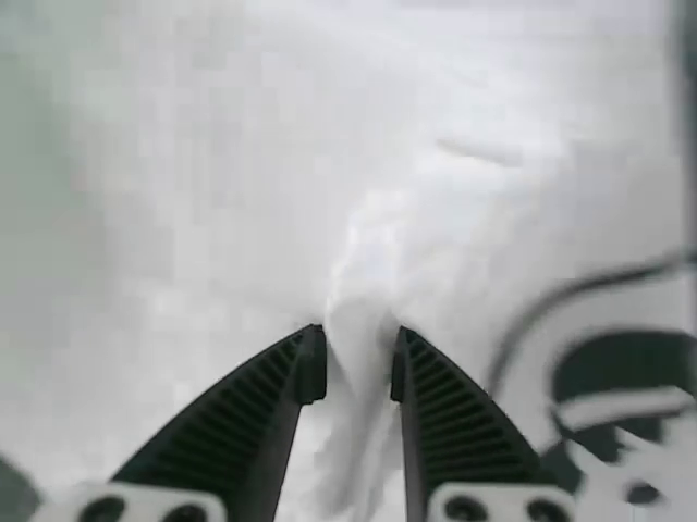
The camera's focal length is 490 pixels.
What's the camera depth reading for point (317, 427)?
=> 5.3 in
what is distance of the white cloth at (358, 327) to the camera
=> 4.8 in
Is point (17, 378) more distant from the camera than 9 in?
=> no
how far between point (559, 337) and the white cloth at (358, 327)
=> 2.0 in
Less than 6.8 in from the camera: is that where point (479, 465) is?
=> yes
